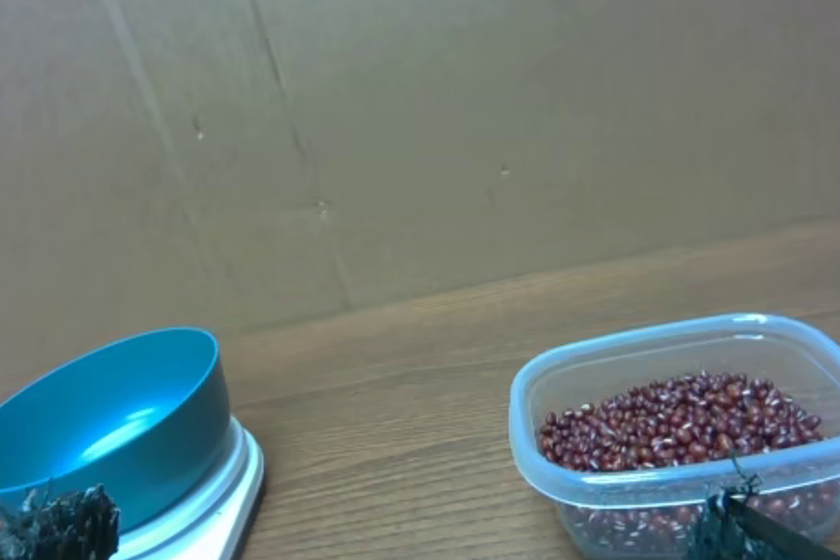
<question>Suppose two grippers wait at opposite side edges of the image. Which one, left or right, has the longer reach to the blue bowl at (118, 421)?</question>
<answer>Right.</answer>
<question>Does hugging the right side of the frame give less or more clearance from the blue bowl at (118, 421) than hugging the left side?</question>
<answer>More.</answer>
